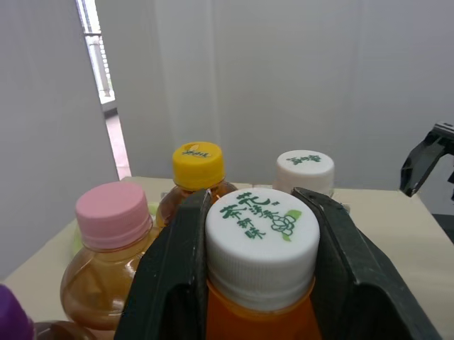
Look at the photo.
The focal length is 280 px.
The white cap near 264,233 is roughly 3 cm across.
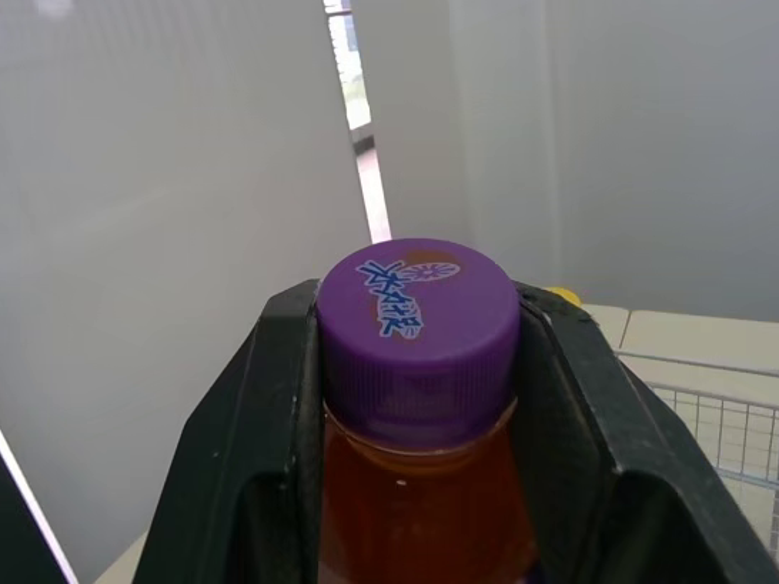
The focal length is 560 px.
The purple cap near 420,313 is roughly 3 cm across.
